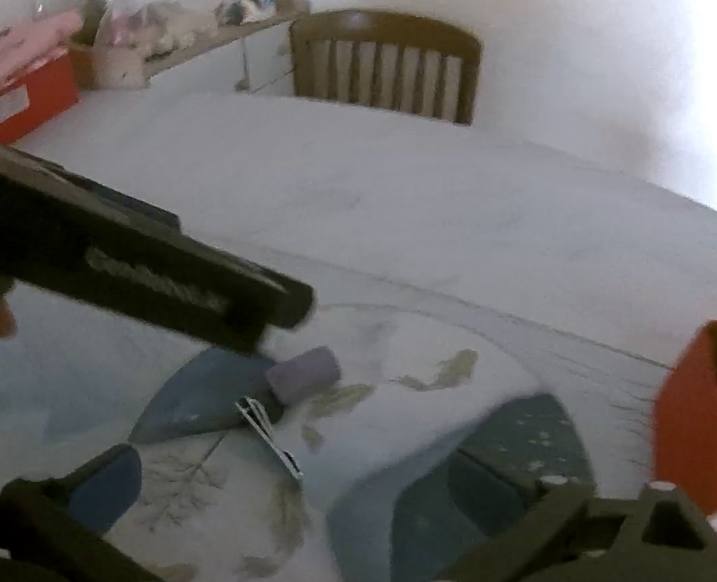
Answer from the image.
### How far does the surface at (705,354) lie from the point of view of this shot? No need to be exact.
213 mm

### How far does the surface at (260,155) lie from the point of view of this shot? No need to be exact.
483 mm

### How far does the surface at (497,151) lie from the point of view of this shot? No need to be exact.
503 mm

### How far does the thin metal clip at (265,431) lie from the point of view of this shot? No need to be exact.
243 mm

